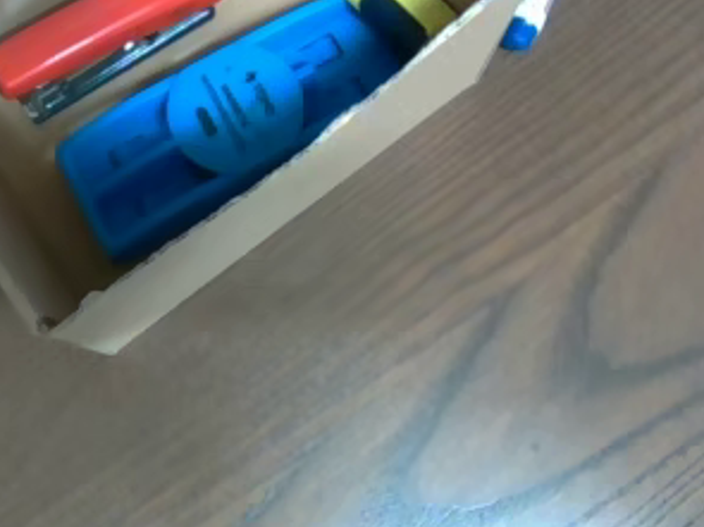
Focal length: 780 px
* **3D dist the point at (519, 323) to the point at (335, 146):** 12.0 cm
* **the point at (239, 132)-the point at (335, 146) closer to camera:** the point at (335, 146)
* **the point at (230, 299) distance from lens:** 31.8 cm
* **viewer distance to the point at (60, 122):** 32.5 cm
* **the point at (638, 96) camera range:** 34.6 cm
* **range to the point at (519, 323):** 32.5 cm
